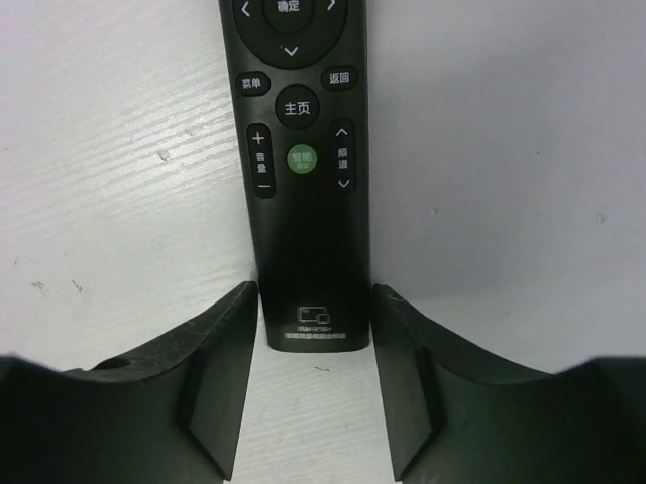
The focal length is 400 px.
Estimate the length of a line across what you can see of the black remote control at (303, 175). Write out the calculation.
Actual size ≈ 3.8 cm
Opposite edges: (245, 176), (368, 174)
Size in the image = √((368 - 245)² + (176 - 174)²) = 123 px
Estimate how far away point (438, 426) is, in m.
0.061
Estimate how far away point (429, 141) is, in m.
0.130
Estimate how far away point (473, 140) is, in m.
0.129
